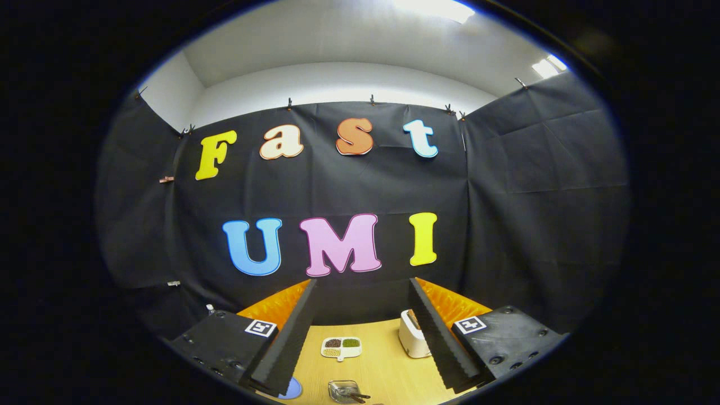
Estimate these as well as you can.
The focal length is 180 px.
In this image, the depth of the white boxy toaster-like appliance at (x=412, y=336) is roughly 41 cm.
In this image, the depth of the spot at pixel (x=400, y=154) is roughly 96 cm.
In this image, the depth of the spot at pixel (x=317, y=90) is roughly 112 cm.
In this image, the depth of the spot at pixel (x=291, y=145) is roughly 88 cm.
In this image, the depth of the spot at pixel (x=400, y=226) is roughly 87 cm.
